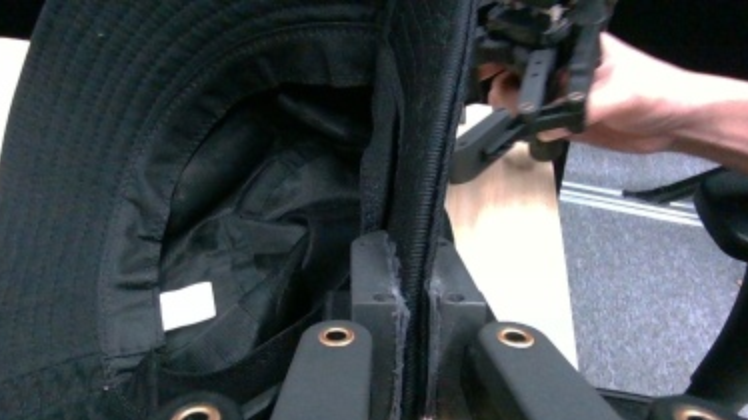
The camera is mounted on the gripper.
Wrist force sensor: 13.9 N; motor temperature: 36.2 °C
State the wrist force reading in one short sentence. The wrist force sensor reads 13.9 N.
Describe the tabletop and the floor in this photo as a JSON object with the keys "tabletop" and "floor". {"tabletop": "light wood", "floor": "grey, carpet-like"}
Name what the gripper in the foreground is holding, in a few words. The brim of a black fabric hat
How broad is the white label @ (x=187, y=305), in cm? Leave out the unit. 2.9
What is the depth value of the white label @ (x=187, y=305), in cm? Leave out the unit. 24.3
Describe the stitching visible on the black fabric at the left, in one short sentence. Rows of curved, parallel stitching run along the black fabric.
